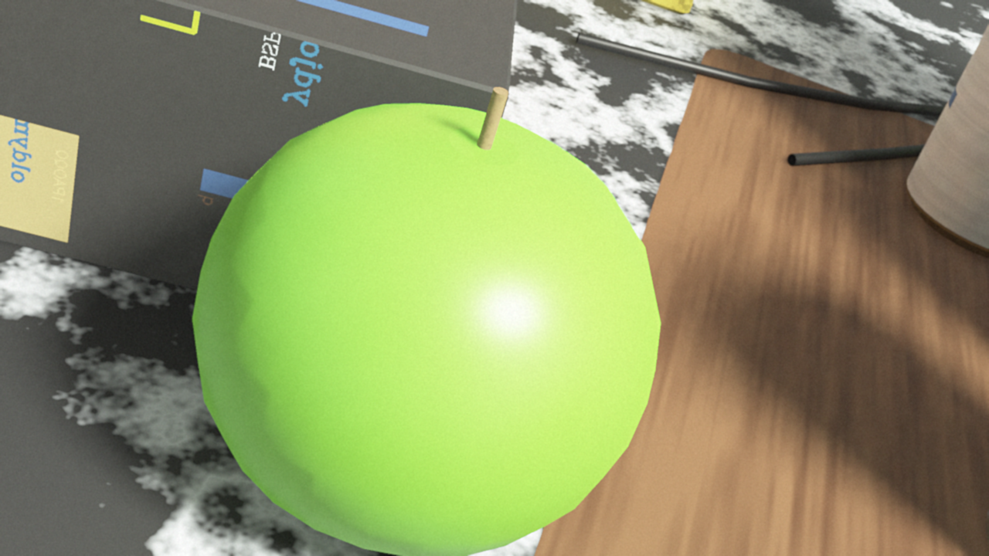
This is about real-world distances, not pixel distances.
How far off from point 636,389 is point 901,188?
0.253 meters

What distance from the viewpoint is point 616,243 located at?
0.206 metres

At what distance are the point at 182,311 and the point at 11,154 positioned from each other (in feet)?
0.156

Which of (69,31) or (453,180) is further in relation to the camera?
(69,31)

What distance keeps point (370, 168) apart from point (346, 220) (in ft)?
0.035

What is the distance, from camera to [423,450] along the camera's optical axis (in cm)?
18.9

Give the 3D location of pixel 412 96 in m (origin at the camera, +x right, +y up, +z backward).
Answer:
(-0.016, 0.036, -0.250)

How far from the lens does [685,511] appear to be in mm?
262

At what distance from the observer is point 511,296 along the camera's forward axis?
189 mm

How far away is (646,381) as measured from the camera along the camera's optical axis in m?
0.212

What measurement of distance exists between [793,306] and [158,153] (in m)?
0.175

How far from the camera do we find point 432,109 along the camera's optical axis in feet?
0.708

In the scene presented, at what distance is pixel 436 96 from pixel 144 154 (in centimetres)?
6.2

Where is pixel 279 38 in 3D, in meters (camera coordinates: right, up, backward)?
(-0.042, 0.046, -0.245)

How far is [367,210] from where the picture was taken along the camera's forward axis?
0.192m

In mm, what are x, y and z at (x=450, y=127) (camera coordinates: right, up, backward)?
(-7, 25, -208)

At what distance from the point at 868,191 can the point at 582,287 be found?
250 mm

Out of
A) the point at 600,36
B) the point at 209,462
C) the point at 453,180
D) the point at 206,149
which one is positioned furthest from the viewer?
the point at 600,36

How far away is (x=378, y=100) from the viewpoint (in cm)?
25.1

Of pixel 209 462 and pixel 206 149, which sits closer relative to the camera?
pixel 209 462

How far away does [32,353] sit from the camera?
0.248 meters

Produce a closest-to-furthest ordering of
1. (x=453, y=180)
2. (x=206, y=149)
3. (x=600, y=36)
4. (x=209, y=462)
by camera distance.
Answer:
(x=453, y=180) < (x=209, y=462) < (x=206, y=149) < (x=600, y=36)
